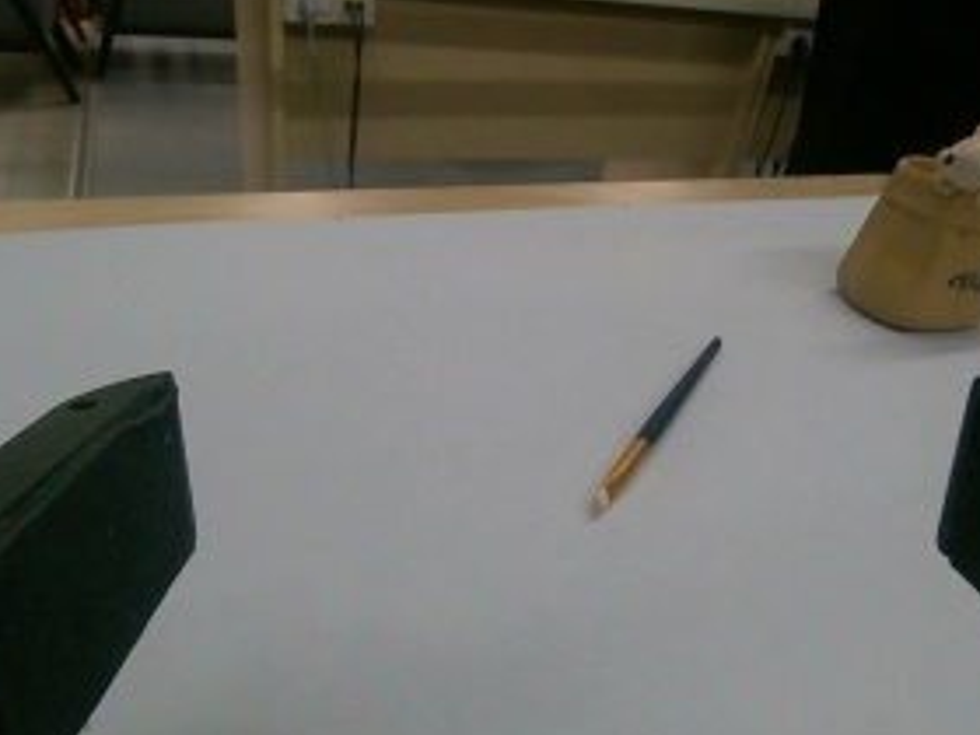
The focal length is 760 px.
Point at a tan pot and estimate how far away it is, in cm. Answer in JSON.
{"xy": [946, 243], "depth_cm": 38.2}
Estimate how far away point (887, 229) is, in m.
0.403
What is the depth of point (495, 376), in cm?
32.3
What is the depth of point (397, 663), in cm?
20.0
